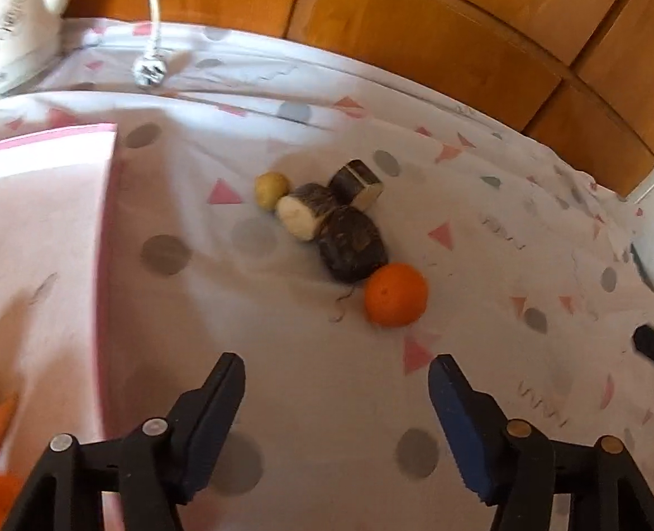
Query: Out of the point at (272,270) and the point at (402,27), which is closer in?
Result: The point at (272,270).
Query: Quick one: depth of the point at (376,188)? No need to be exact. Say it as you would aloud.
Result: Twenty-five centimetres.
Query: Distance of the point at (304,300) from the lens? No need to be exact. Say it as you would aloud.
Result: Twenty centimetres.
